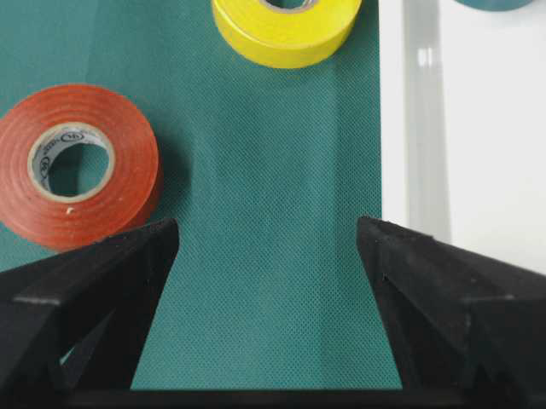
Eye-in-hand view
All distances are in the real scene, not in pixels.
Between pixel (x=166, y=71) and pixel (x=514, y=98), the distance is 7 in.
Pixel (x=166, y=71) has a depth from the camera of 11 in.
Pixel (x=191, y=50) lies at a distance from pixel (x=487, y=250) of about 7 in.
Looking at pixel (x=130, y=350) and pixel (x=114, y=132), what sits nearer the lens is pixel (x=130, y=350).
